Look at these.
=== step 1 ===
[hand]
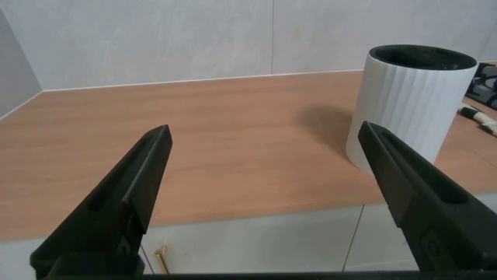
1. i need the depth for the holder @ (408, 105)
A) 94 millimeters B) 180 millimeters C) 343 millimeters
C
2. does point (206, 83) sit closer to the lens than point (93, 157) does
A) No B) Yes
A
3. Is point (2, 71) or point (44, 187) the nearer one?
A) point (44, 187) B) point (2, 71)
A
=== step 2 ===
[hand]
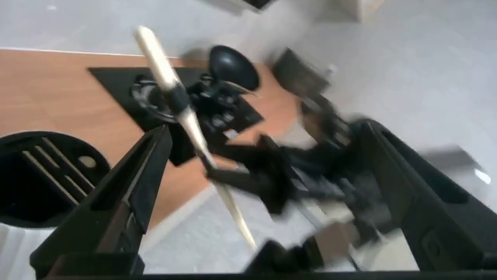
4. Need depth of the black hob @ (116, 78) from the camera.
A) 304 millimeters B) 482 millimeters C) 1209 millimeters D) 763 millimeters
D
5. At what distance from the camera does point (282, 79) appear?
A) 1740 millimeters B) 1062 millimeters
A
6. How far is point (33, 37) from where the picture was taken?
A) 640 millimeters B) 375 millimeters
A
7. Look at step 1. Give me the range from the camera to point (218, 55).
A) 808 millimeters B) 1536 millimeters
A
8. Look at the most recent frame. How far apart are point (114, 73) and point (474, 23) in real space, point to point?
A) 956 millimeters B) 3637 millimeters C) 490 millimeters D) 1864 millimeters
D
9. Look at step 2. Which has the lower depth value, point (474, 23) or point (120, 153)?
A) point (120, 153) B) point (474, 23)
A
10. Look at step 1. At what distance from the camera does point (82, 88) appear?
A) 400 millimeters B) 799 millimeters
B
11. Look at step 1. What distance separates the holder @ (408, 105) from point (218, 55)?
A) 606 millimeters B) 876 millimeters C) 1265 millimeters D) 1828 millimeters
A
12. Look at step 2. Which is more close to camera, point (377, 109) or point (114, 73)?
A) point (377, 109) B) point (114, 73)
B
